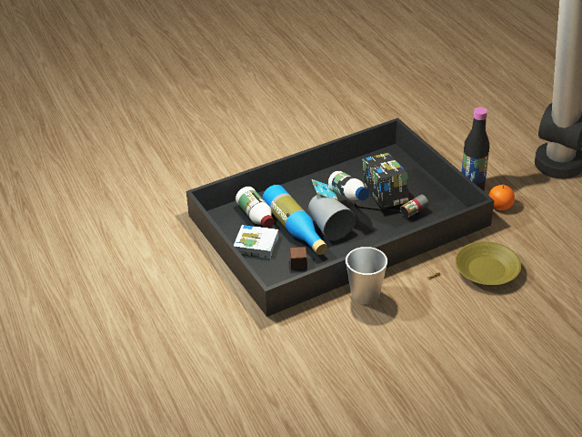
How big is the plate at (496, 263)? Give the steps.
True size ≈ 14.3 cm
Edges: (456, 263), (520, 263)
Apparent size = 520 − 456 = 64 px
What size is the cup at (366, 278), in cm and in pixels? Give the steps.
True size ≈ 12.4 cm
Edges: (366, 247), (366, 304)
Apparent size = 304 − 247 = 57 px
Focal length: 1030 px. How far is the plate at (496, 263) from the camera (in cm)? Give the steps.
Depth = focal length × true size / apparent size = 1030 × 14.3 / 64 = 230.1 cm
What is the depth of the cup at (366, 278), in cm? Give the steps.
Depth = focal length × true size / apparent size = 1030 × 12.4 / 57 = 224.1 cm
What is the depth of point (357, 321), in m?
2.18
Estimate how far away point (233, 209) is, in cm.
248.5
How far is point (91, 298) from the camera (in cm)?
226.1
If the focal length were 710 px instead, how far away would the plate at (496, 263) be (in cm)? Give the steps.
Depth = focal length × true size / apparent size = 710 × 14.3 / 64 = 158.6 cm
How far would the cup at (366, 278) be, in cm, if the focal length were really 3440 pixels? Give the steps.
Depth = focal length × true size / apparent size = 3440 × 12.4 / 57 = 748.4 cm
